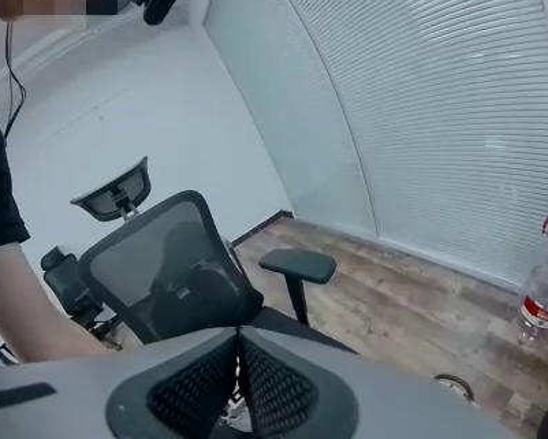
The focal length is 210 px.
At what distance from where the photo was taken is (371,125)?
43.33 inches

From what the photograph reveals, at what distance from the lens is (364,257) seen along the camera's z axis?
147.7 cm

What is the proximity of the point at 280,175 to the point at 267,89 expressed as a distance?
925 mm

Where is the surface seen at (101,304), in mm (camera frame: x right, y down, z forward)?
(-1776, 884, 1615)

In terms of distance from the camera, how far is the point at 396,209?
1262mm

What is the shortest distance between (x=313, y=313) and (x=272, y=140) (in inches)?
64.44

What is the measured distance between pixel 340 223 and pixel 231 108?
1657 mm

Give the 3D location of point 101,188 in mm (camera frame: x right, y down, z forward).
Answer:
(-618, -123, 597)

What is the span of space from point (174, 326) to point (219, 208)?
1.750 metres

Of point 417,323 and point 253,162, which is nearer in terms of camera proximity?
point 417,323

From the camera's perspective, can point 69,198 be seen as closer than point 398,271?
No

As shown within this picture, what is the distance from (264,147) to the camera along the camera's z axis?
2.303 meters

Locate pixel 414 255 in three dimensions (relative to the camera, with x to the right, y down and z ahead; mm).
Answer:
(953, 227, 1276)

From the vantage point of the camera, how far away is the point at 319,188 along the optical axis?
72.46 inches

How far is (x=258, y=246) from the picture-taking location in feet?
7.471

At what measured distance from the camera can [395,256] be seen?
1.354 meters

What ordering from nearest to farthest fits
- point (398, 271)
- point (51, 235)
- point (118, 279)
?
point (118, 279) < point (398, 271) < point (51, 235)

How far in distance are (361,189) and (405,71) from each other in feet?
2.632

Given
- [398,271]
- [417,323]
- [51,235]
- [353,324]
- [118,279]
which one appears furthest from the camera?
[51,235]

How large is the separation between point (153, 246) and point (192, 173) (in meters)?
1.600

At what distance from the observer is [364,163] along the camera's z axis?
1.295 metres

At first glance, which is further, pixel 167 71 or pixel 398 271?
pixel 167 71

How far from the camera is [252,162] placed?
7.606 feet
